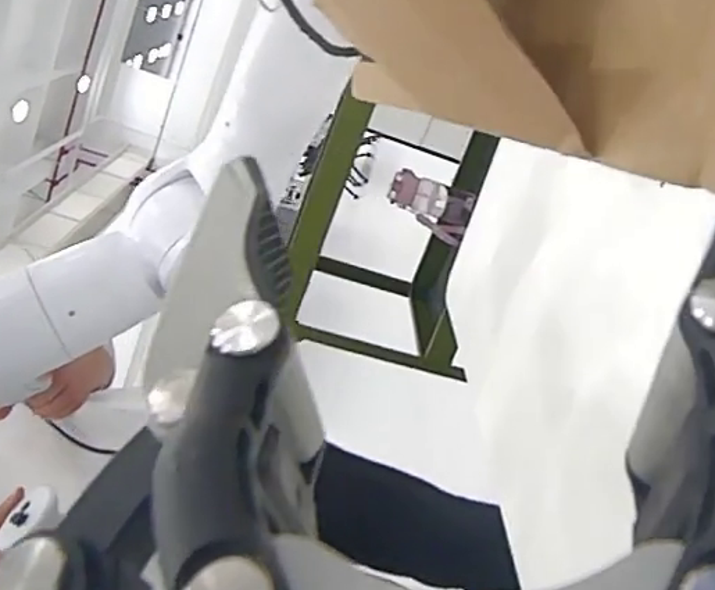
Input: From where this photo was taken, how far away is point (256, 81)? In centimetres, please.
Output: Somewhere near 49.3 cm.
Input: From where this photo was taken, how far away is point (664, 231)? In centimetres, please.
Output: Somewhere near 38.6 cm.
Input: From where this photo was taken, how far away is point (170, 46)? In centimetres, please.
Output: Somewhere near 676.9 cm.
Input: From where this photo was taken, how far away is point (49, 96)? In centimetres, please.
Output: Somewhere near 689.8 cm.
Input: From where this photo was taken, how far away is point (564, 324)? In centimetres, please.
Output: Somewhere near 50.0 cm.
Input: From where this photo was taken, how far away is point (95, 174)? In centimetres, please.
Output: Somewhere near 702.9 cm.
